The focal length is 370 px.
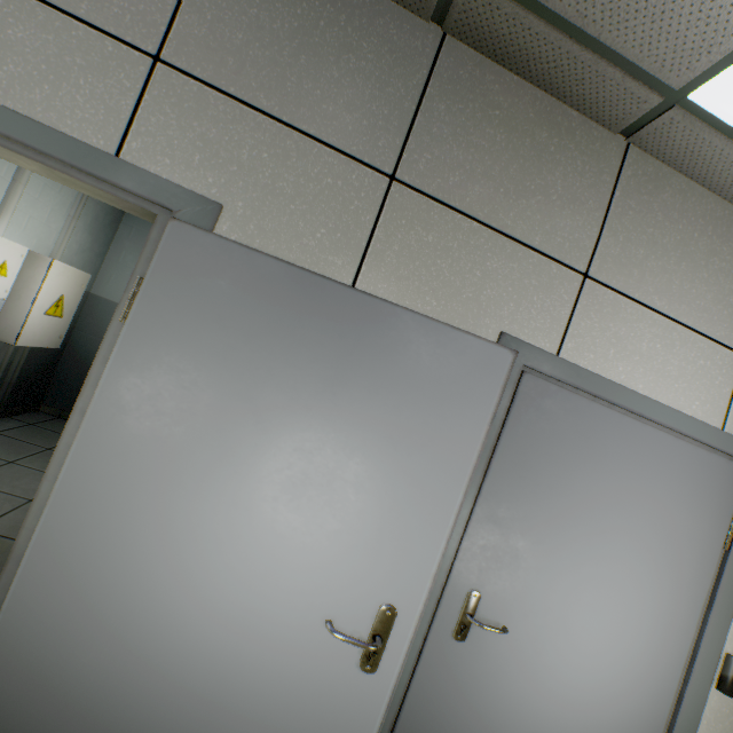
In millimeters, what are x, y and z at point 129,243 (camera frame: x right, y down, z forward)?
(-3068, -1597, 4754)

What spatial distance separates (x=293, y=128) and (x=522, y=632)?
2389mm

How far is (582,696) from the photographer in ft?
5.65

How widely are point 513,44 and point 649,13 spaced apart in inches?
18.3

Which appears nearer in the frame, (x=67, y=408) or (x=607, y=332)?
(x=607, y=332)

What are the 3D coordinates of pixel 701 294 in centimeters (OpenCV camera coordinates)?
(169, -36, 185)

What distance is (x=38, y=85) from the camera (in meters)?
1.31

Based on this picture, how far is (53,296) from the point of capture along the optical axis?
3.72m

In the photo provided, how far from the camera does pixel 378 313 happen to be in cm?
129

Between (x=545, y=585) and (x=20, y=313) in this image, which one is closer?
(x=545, y=585)

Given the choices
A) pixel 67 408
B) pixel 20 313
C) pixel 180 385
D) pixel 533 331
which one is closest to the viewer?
pixel 180 385

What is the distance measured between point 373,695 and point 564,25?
2.52 metres

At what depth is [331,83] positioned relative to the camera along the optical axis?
150 cm

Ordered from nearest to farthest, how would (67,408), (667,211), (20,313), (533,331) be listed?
(533,331)
(667,211)
(20,313)
(67,408)

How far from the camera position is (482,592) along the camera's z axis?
1622 mm

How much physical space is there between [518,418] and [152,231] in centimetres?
168

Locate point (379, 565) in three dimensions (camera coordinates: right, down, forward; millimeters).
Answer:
(45, 677, 1248)

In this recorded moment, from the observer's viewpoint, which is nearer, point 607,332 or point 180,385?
point 180,385

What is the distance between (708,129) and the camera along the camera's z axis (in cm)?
156

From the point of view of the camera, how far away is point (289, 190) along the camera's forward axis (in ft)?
4.83

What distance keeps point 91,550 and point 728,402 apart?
2896 millimetres

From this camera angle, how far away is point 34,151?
1.30m

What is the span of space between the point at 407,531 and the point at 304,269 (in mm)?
979
